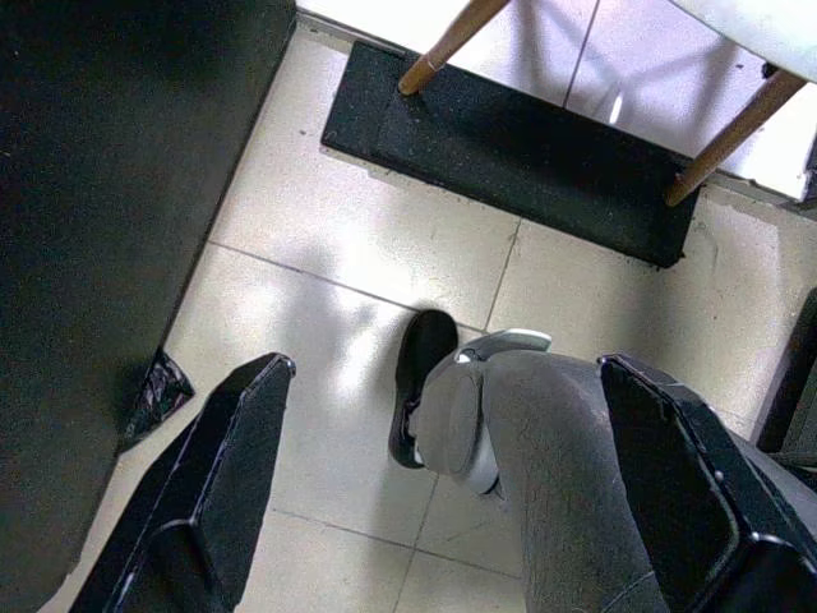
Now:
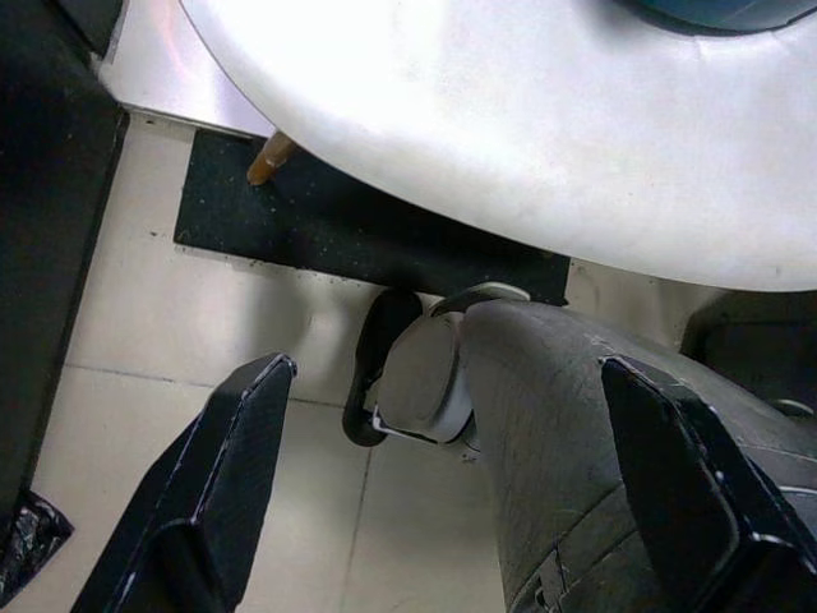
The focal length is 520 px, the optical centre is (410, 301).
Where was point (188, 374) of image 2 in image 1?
[314, 267]
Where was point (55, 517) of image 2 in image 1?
[180, 380]
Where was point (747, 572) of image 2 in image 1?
on the gripper
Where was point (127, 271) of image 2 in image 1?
[274, 164]
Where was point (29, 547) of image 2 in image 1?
[158, 399]
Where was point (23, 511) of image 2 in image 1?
[157, 366]
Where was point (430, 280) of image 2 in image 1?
[554, 209]
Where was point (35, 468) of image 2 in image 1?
[170, 330]
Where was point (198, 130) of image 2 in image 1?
[356, 42]
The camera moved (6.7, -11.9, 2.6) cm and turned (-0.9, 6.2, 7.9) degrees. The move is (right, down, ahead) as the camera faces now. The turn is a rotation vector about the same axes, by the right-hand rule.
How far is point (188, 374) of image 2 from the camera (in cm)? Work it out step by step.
Match in image 1: (314, 267)
Lens distortion: small
Corrected for the turn = (314, 267) rotated by (0.9, -6.2, -7.9) degrees = (250, 276)
Disparity in y = 276 - 374 = -98 px
Pixels from centre = 276 - 301 = -25 px
Depth = (focal length * move down - pixels from centre * move ahead) / disparity = (520 * (-11.9) - (-25) * 2.6) / (-98) = (-6188 - (-65)) / (-98) = -6123 / (-98) = 62.5 cm
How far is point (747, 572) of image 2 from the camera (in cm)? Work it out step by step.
Match in image 1: it moves with the camera, so can't triangulate
Depth by eye ~ 6.9 cm
